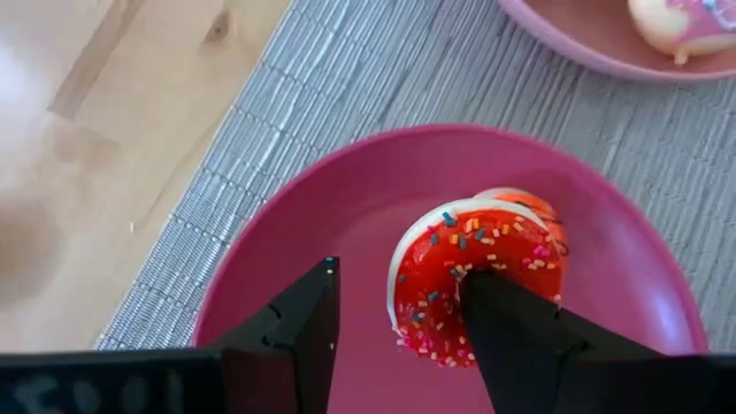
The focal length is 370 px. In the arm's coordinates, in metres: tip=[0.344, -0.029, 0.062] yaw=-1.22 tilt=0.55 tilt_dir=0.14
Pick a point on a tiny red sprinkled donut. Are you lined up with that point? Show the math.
Tiny red sprinkled donut: at (431, 259)
Spot straight below the gripper: (405, 275)
Gap right in the image ~ 0.004 m
Gap up in the image ~ 0.004 m
Image right, in the arm's axes = (cos(yaw), sin(yaw)) = (cos(-1.22), sin(-1.22)) = (0.344, -0.939)
Image up, in the arm's axes = (-sin(yaw), cos(yaw)) = (0.939, 0.344)
Move = gap right * image right + gap up * image up = 0.004 * (0.344, -0.939) + 0.004 * (0.939, 0.344) = (0.005, -0.002) m
Goal = tip + move = (0.344, -0.029) + (0.005, -0.002) = (0.349, -0.031) m
Length of the move = sqrt(0.005**2 + (-0.002)**2) = 0.005 m
Lined up (within 0.02 m)? 0.005 < 0.02, so yes
